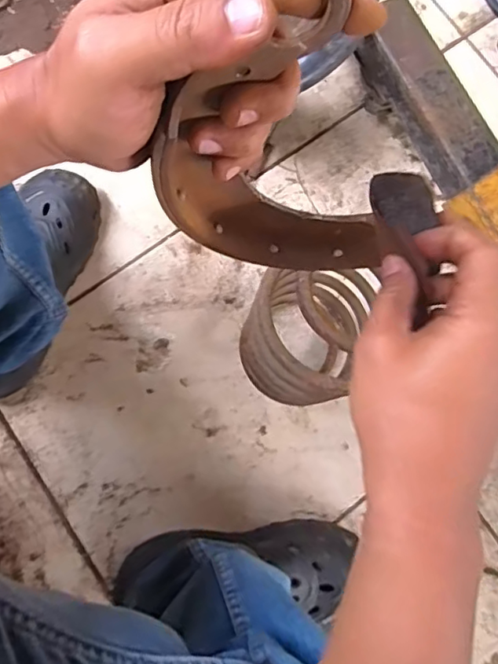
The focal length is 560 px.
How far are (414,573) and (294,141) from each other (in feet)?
1.990

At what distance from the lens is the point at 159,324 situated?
724mm

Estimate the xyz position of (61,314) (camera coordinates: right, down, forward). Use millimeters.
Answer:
(-205, -24, 623)

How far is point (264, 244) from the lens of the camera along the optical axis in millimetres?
327

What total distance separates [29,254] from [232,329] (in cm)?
27.8

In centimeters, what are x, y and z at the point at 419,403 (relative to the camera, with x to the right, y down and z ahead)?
(7.1, 2.7, 24.5)

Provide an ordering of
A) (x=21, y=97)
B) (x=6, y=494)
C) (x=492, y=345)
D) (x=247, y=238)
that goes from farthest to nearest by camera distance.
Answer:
(x=6, y=494) > (x=247, y=238) > (x=492, y=345) > (x=21, y=97)

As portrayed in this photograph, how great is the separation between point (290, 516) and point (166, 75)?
62.9 centimetres

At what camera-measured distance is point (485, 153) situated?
57.8 centimetres

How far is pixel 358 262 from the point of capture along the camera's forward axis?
14.01 inches

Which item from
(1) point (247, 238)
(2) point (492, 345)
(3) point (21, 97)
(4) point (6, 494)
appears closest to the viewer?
(3) point (21, 97)

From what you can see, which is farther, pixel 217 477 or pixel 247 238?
pixel 217 477

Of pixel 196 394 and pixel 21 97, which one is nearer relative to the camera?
pixel 21 97

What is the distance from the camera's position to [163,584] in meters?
0.603

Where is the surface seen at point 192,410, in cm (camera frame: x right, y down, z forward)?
(-7.0, 8.8, 72.4)

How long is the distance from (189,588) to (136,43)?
51.3cm

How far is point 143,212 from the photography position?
0.731 metres

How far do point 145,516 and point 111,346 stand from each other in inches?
7.90

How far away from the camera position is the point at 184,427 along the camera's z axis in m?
0.724

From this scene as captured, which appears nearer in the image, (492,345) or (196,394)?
(492,345)

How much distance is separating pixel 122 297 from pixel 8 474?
0.240m

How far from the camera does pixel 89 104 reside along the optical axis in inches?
6.95

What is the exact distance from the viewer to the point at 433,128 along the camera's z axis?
1.902 ft
